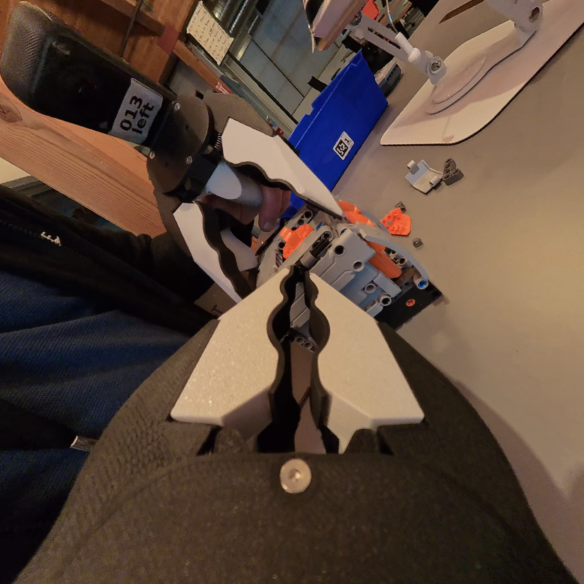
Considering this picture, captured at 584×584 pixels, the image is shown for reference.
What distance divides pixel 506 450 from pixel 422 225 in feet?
0.626

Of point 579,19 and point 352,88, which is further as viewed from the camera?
point 352,88

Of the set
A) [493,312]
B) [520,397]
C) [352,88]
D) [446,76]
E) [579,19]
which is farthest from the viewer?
[352,88]

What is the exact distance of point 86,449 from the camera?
200 mm

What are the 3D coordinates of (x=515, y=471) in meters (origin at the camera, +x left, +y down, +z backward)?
(-0.099, 0.079, -0.111)

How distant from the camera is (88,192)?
76.1 centimetres

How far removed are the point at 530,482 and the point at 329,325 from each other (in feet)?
0.367

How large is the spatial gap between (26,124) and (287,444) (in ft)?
3.136

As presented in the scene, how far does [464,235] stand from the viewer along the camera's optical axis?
0.202m

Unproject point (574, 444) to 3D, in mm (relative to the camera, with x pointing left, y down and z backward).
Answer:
(-115, 62, -102)

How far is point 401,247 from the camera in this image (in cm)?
15.0

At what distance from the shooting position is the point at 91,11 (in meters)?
3.139

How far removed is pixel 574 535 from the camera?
3.57 inches

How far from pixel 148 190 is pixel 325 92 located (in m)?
0.538

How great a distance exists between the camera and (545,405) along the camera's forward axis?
0.376 ft

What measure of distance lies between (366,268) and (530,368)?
0.095 m

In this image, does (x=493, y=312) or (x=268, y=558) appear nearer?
(x=268, y=558)

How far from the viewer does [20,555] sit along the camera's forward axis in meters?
0.163

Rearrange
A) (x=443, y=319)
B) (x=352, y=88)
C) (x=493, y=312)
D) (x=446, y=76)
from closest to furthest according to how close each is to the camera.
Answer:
(x=493, y=312) < (x=443, y=319) < (x=446, y=76) < (x=352, y=88)

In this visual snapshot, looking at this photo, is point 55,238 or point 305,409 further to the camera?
point 55,238

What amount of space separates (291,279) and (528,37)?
0.363 m

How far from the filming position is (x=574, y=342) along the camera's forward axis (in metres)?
0.118

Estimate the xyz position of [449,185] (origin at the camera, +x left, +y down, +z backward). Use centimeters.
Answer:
(-15.1, -10.2, -24.6)
